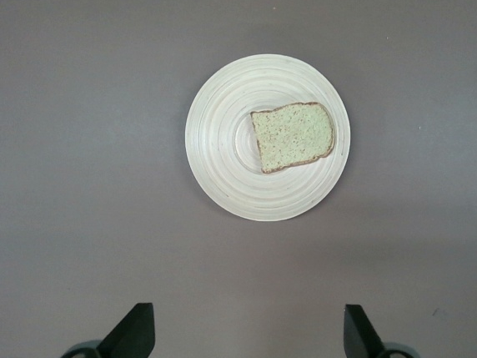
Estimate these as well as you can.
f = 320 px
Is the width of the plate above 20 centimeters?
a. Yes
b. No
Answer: a.
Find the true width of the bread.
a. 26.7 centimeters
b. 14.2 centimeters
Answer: b.
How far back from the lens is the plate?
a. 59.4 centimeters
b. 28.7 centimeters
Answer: a.
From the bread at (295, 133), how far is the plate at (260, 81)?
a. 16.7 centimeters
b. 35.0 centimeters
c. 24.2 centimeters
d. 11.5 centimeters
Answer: d.
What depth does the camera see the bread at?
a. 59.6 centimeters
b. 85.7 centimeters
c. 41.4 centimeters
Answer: a.
